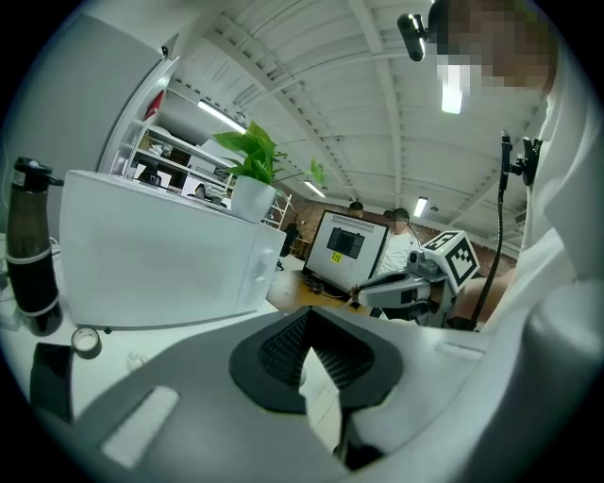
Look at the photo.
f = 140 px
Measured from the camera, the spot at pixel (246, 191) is 0.27 m away.
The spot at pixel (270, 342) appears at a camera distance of 0.06 m.
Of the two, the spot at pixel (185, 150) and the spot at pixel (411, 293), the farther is the spot at pixel (185, 150).
